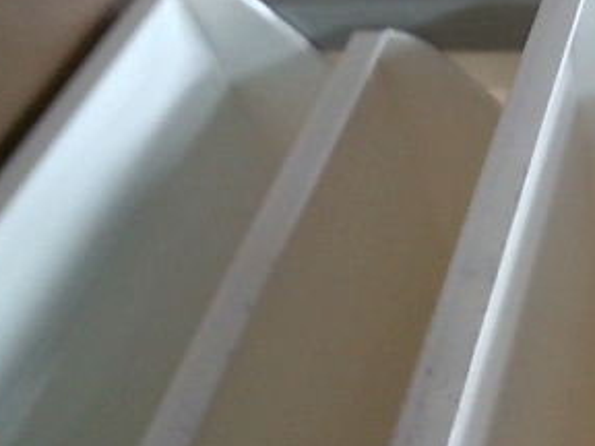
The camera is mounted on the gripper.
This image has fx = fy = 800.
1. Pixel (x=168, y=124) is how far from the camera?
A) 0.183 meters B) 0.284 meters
B
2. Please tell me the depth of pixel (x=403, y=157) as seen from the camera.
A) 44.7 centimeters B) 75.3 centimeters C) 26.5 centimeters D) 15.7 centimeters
C
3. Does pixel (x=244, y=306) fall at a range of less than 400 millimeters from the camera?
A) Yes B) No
A
